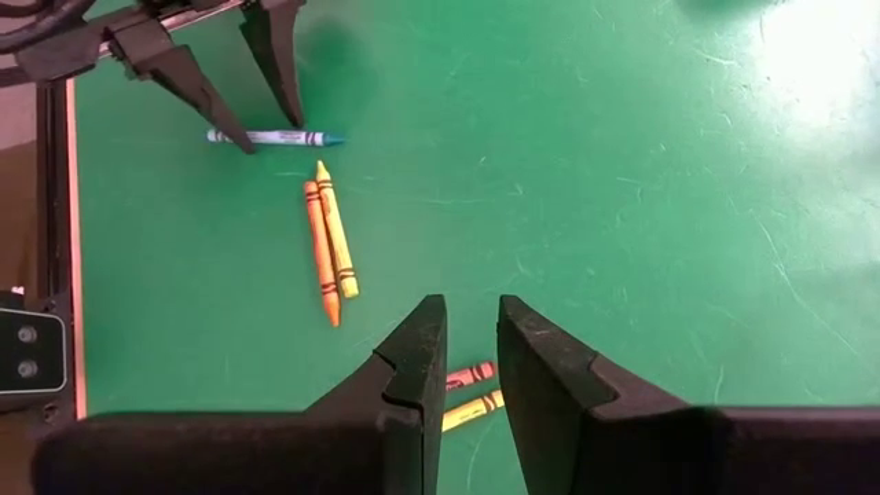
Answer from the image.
how far left or right do the fingers have to go to be in line with the blue crayon at [294, 138]
Answer:
Left: 0.106 m.
how far forward along the gripper's axis is the blue crayon at [294, 138] relative to the finger tips
Answer:
About 0.208 m.
What's the along-axis gap between the gripper tips and the yellow crayon at [325, 183]?
Answer:
About 0.182 m.
in the cam frame, jaws up or down toward the blue crayon at [294, 138]
Answer:
Up.
The gripper must shift which way to line up with the yellow crayon at [325, 183], left or right?
Answer:
Left.
